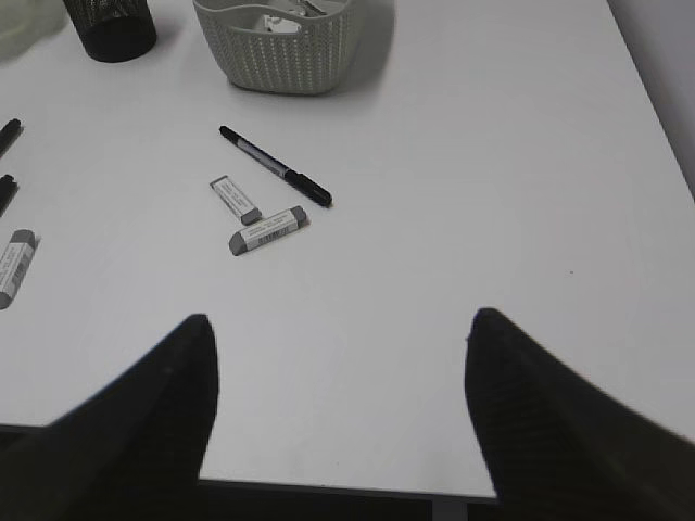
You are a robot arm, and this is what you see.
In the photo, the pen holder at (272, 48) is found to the left of the gripper.
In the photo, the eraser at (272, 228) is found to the left of the gripper.
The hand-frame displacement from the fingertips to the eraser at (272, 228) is 0.05 meters to the left, 0.09 meters down and 0.29 meters forward.
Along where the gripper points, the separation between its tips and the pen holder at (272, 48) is 0.41 meters.
